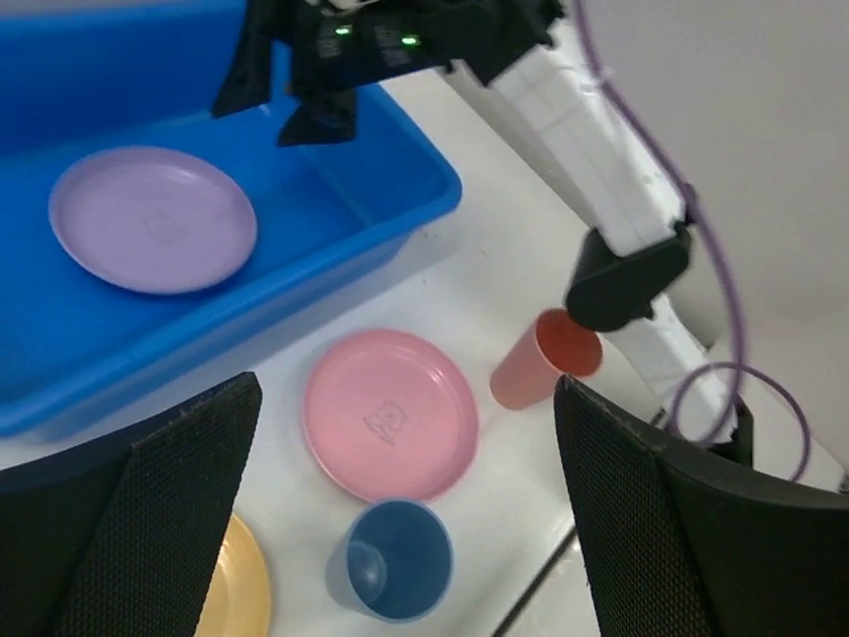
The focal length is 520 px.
how far forward must the claw go to be level with the pink plate at x=390, y=410
Round it.
21 centimeters
What about the yellow plate at x=236, y=607, within 30 centimeters of the jaw tips?
Nope
Should the TCP slide left or right to align with the pink plate at x=390, y=410?
Left
